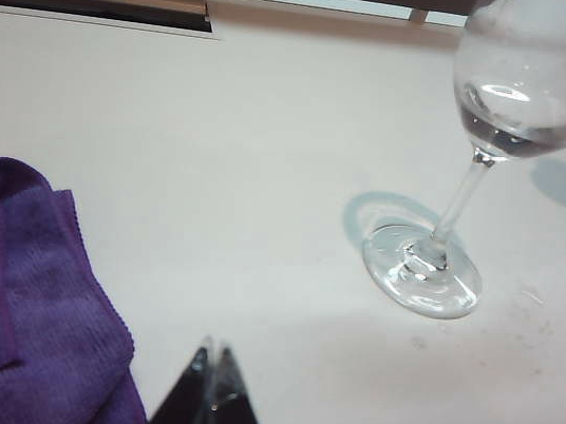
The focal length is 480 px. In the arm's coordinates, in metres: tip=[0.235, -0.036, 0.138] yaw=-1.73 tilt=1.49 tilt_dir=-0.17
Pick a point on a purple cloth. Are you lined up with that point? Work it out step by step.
Purple cloth: at (7, 300)
Going straight down, the gripper lands: below the picture
Offset right in the picture ≈ -0.090 m
Offset up in the picture ≈ 0.088 m
Picture right, in the arm's axes = (cos(yaw), sin(yaw)) = (cos(-1.73), sin(-1.73)) = (-0.159, -0.987)
Picture up, in the arm's axes = (-sin(yaw), cos(yaw)) = (0.987, -0.159)
Move = offset right * picture right + offset up * picture up = -0.090 * (-0.159, -0.987) + 0.088 * (0.987, -0.159) = (0.101, 0.075) m
Goal = tip + move = (0.235, -0.036) + (0.101, 0.075) = (0.336, 0.039) m
Length of the move = sqrt(0.101^2 + 0.075^2) = 0.126 m
Lined up (within 0.02 m)? 0.126 >= 0.02, so no
